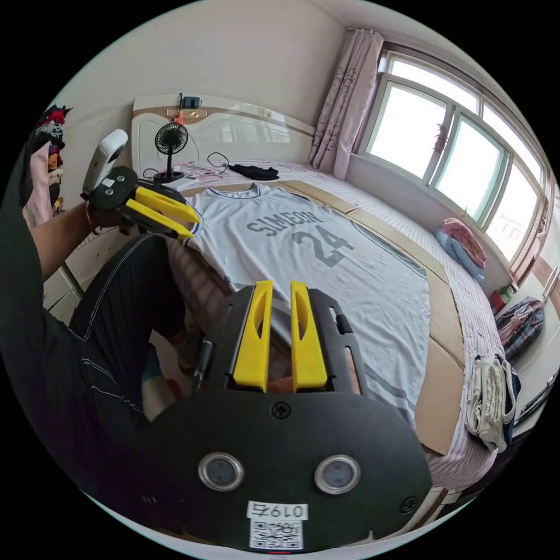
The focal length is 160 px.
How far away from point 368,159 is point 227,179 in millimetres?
2078

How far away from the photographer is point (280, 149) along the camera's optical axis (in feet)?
5.330

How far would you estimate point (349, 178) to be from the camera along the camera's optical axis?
201.0 cm

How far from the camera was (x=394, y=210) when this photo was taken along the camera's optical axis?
1647 mm

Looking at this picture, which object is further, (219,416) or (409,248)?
(409,248)

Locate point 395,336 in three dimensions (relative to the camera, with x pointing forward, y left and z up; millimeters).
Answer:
(327, -281, -127)

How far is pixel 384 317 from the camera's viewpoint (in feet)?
1.189

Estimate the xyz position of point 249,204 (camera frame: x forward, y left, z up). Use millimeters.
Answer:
(636, 127, 332)

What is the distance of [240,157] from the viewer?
1345 millimetres

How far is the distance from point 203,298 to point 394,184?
259.7cm

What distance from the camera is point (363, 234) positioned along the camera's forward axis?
700 mm

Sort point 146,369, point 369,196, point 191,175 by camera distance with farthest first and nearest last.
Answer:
point 369,196, point 191,175, point 146,369

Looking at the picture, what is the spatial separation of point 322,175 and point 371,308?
2.110m

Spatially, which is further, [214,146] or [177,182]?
[214,146]

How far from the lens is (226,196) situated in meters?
0.635

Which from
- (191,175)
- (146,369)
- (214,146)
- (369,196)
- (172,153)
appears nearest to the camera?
(146,369)

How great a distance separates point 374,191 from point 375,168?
0.327 meters

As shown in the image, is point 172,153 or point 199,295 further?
point 172,153

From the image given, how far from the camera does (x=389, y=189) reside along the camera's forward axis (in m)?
1.758

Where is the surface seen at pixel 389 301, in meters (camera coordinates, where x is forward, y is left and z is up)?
(0.407, -0.316, -0.052)

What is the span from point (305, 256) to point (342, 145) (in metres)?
2.353

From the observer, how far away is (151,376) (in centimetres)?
35.6

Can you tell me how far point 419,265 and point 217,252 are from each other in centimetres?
92.1
